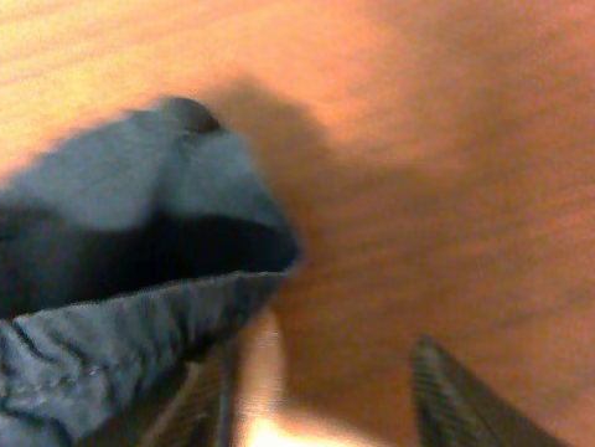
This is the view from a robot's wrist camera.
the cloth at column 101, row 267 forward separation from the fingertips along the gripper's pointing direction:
0.044 metres.
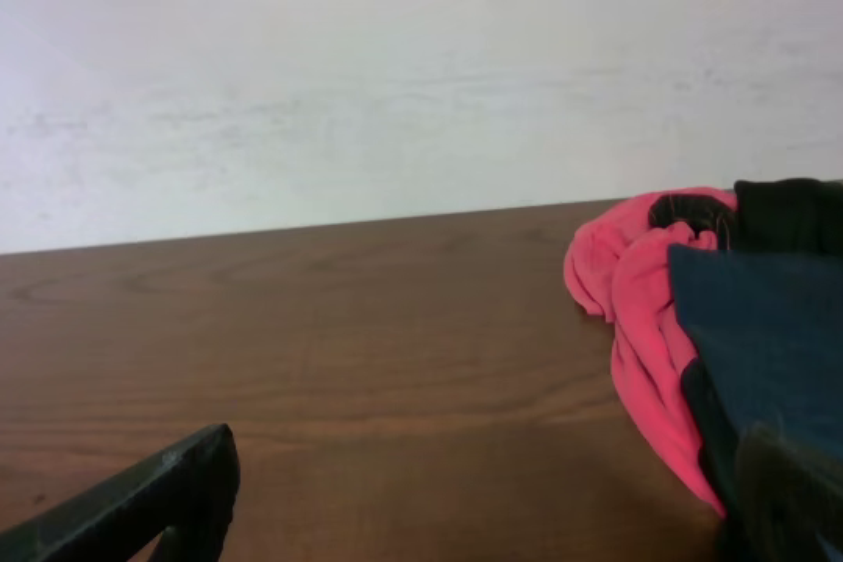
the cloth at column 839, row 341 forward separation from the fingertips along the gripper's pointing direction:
0.213 metres.
